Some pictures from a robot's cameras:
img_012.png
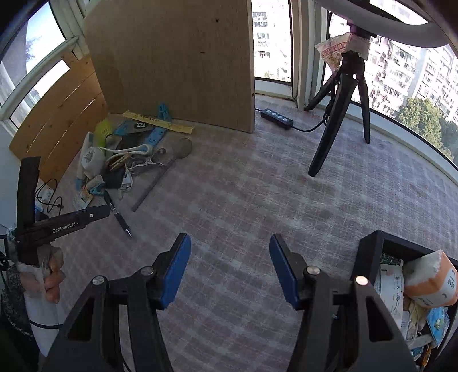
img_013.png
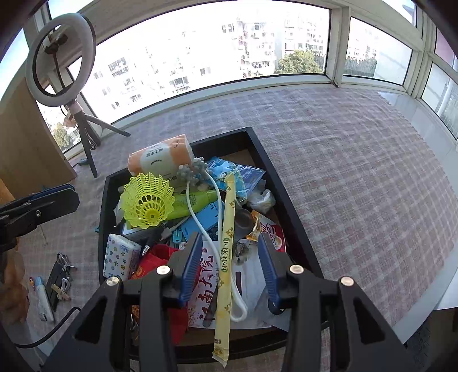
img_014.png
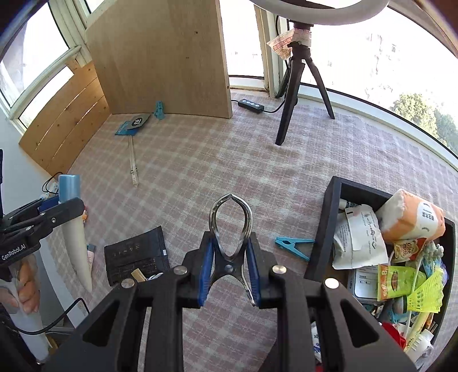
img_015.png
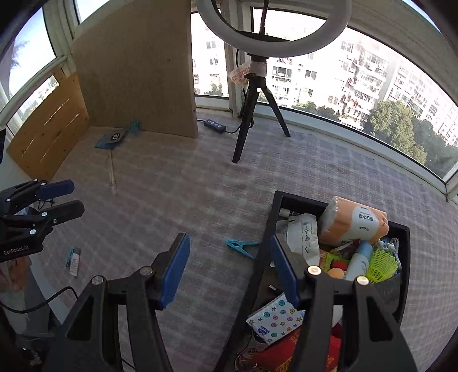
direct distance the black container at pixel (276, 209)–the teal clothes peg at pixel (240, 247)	0.09 m
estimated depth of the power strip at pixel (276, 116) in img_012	0.30 m
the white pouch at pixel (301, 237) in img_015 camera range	0.25 m
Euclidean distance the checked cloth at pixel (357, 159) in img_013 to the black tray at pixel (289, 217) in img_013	0.24 m
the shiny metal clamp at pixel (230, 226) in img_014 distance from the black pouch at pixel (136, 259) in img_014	0.16 m
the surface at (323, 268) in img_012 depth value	0.19 m
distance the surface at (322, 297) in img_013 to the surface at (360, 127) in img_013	0.49 m
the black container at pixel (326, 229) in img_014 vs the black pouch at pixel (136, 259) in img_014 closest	the black container
